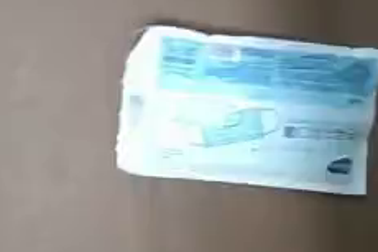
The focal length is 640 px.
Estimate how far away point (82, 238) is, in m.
0.65
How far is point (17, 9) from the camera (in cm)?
58.9
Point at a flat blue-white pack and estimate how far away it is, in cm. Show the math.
Position in the image: (253, 112)
Edges: (119, 97), (373, 124)
Span in pixels = √((373 − 119)² + (124 − 97)²) = 255 px
True span ≈ 24.5 cm
Distance from the camera = focal length × true span ÷ span in pixels = 640 × 24.5 ÷ 255 = 61.5 cm
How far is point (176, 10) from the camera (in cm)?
59.1
